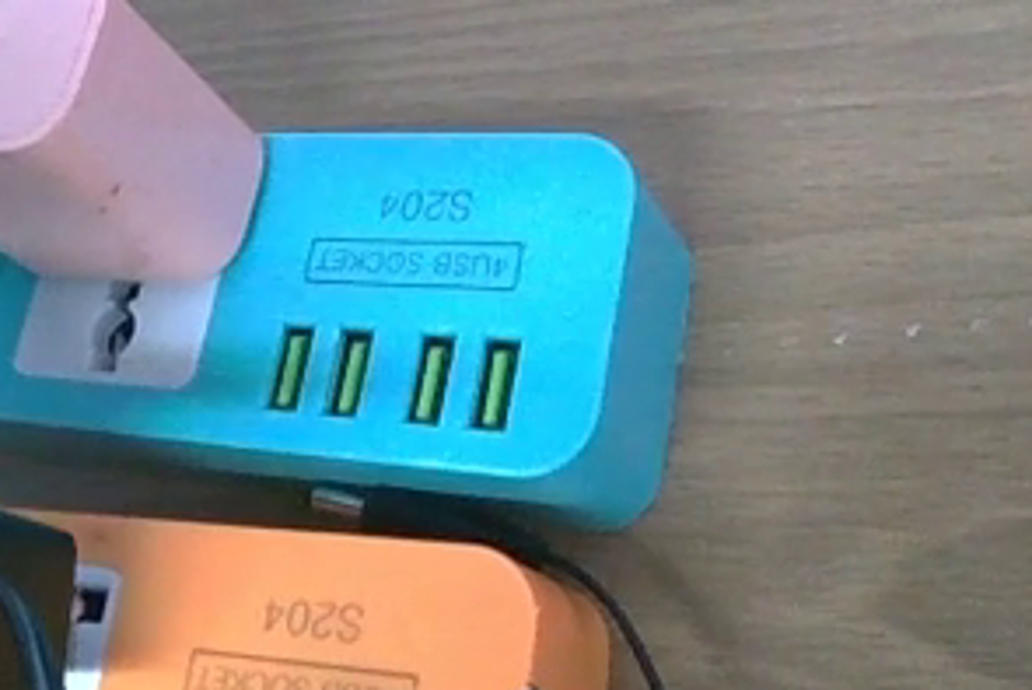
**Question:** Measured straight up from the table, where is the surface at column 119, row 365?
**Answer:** 3.0cm

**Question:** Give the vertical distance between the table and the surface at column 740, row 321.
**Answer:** 0.0cm

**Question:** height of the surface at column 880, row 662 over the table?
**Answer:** 0.0cm

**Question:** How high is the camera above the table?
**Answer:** 19.0cm

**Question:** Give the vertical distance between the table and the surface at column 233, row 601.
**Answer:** 3.1cm

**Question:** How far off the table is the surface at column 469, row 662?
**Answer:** 3.1cm

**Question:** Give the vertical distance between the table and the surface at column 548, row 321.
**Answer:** 3.1cm

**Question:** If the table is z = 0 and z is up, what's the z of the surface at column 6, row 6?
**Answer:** 7.4cm

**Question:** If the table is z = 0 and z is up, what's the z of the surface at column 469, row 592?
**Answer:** 3.1cm

